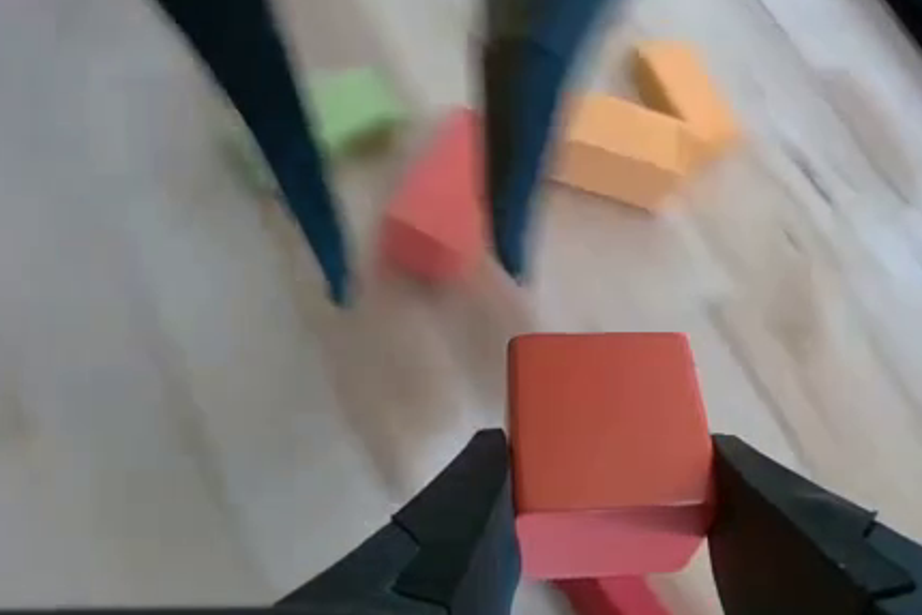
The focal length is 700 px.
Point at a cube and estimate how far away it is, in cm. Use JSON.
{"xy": [625, 144], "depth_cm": 28.5}
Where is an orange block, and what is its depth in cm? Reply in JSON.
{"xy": [605, 403], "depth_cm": 10.3}
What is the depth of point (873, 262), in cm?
34.0
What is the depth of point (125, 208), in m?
0.247
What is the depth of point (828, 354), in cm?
30.9
